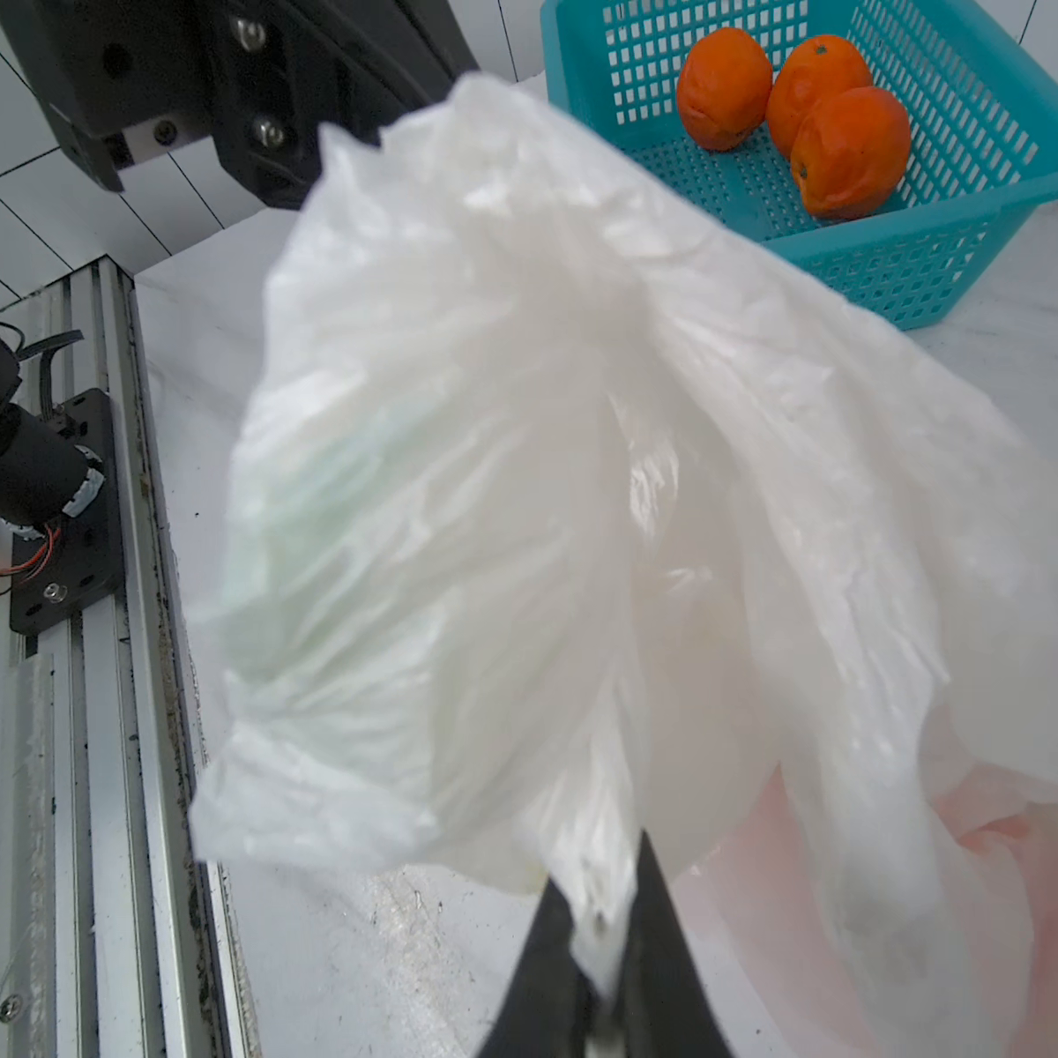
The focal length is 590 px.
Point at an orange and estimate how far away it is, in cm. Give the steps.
Location: (726, 68)
Edge pixels: (678, 78), (767, 99)
Size in the image = sqrt((767 - 678)^2 + (99 - 78)^2) = 91 px
Real size: about 7.1 cm
Depth = focal length * real size / size in the image = 590 * 7.1 / 91 = 46.0 cm
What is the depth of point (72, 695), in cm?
36.0
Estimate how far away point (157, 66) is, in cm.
13.2
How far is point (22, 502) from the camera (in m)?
0.39
